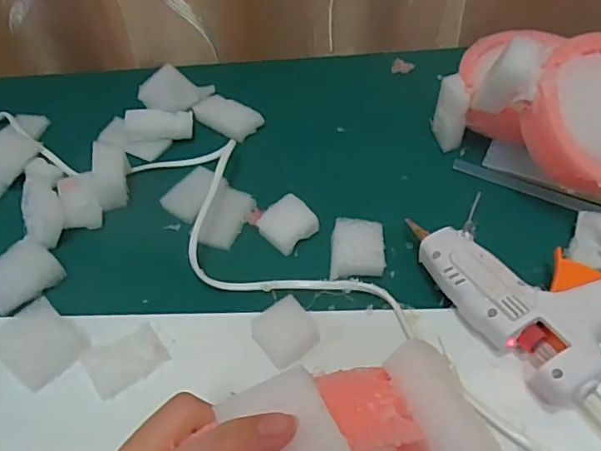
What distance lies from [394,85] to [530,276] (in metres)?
0.212

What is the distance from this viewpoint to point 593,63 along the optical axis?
36.2 centimetres

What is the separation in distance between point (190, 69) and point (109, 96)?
0.080 m

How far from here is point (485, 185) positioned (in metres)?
0.405

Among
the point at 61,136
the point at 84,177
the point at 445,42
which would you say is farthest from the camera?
the point at 445,42

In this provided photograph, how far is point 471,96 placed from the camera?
0.398 meters

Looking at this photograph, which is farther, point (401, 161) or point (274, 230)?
point (401, 161)

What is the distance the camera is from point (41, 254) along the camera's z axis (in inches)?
14.02

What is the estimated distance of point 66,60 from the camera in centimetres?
62.5

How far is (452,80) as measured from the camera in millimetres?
407

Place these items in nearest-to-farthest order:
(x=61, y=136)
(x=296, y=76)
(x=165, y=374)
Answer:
(x=165, y=374)
(x=61, y=136)
(x=296, y=76)

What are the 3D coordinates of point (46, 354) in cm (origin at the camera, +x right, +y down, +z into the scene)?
(-14.3, 7.3, 31.3)

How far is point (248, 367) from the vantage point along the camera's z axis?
315mm

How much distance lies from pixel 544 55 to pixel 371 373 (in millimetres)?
253

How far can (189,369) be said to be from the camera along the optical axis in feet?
1.040

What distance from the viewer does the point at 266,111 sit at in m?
0.464

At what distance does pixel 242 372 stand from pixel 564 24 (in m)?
0.586

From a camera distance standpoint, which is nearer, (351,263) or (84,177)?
(351,263)

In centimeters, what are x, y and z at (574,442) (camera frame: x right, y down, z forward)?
(13.5, 10.7, 27.9)

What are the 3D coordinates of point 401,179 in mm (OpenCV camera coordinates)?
(75, -34, 418)

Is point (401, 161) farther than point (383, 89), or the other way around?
point (383, 89)

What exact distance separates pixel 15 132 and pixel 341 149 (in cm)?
26.2

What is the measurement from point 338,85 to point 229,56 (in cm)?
12.4
